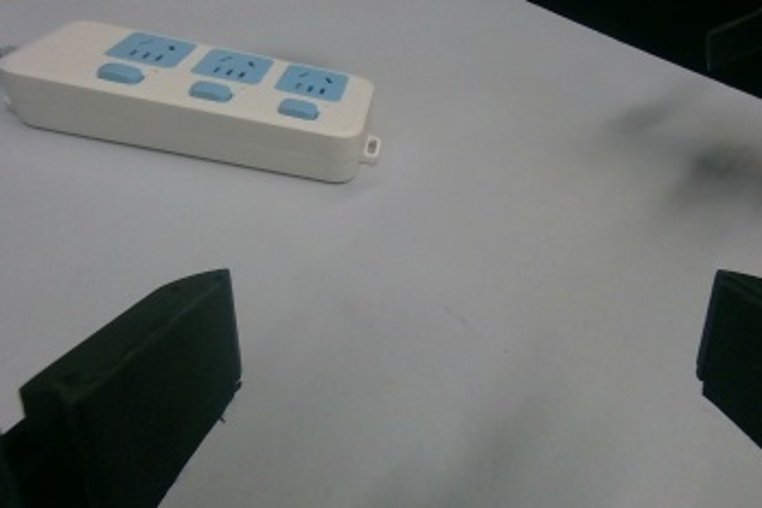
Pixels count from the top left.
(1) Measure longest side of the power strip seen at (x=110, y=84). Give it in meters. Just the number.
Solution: 0.166
